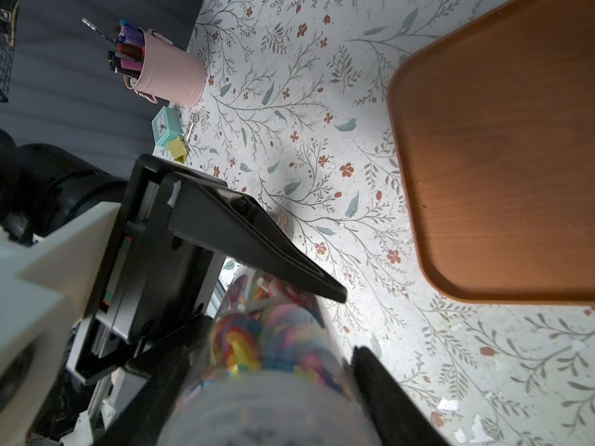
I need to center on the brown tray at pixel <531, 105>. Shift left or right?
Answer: right
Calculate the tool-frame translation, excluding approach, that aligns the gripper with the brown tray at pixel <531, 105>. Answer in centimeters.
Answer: 19.8 to the right, 6.2 up
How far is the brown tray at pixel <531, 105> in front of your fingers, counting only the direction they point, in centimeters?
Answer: 16.1
